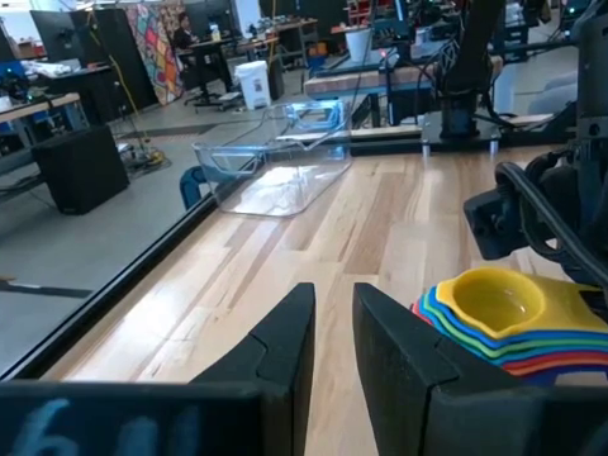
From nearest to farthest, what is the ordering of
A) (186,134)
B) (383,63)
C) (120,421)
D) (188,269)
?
(120,421) < (188,269) < (383,63) < (186,134)

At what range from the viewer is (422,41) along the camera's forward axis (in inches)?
76.52

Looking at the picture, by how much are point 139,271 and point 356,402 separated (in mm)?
314

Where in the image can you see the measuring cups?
[514,316]

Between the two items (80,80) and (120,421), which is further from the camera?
(80,80)

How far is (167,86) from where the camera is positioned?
449.2 cm

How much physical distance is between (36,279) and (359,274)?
2588mm

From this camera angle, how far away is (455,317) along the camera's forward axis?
244mm

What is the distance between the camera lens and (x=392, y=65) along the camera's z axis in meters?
1.69

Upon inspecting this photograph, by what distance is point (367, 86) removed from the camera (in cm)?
171.6

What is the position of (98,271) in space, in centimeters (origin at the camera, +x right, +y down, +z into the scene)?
(-120.0, 25.5, 237.0)

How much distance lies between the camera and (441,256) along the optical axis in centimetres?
42.8

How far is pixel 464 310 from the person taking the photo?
0.25 m

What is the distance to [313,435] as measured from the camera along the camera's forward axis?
0.27 meters

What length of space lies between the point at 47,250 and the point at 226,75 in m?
3.05

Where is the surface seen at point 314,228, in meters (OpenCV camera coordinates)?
(0.014, 0.001, 0.530)

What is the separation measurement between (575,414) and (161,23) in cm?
504.8

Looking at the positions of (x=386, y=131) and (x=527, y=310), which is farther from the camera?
(x=386, y=131)
